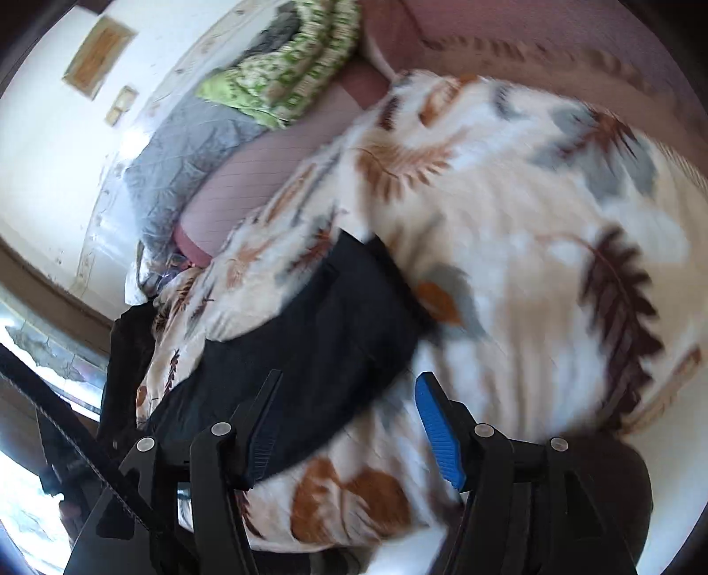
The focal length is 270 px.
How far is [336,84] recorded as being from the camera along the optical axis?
20.27 inches

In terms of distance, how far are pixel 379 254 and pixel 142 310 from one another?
1042 millimetres

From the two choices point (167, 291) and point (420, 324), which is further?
point (167, 291)

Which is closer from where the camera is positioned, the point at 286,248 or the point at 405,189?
the point at 405,189

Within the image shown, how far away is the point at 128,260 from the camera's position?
1.061 meters

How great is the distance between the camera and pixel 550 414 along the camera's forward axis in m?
0.103

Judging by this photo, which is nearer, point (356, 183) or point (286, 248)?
point (356, 183)

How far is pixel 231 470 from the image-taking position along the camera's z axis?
0.060 m

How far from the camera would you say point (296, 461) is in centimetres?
18.9

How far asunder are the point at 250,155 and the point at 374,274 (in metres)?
0.623

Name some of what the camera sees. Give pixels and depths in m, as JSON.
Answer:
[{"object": "blanket", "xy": [531, 265], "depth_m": 0.138}, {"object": "green patterned cloth", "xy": [288, 74], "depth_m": 0.421}, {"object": "pink cushions", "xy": [248, 176], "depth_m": 0.645}, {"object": "grey quilt", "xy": [190, 146], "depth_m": 0.558}, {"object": "pants", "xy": [319, 345], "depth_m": 0.219}, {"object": "dark garment", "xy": [128, 354], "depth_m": 0.663}]

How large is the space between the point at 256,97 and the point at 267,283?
17.25 inches

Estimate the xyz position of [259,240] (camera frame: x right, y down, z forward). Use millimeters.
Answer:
(-176, -124, 496)

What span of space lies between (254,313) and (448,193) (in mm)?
283

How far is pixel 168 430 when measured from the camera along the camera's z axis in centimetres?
33.4

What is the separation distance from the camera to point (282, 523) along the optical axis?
17.2cm

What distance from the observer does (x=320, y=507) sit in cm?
16.0

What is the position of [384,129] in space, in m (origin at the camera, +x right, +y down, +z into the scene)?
(0.057, -0.293, 0.384)
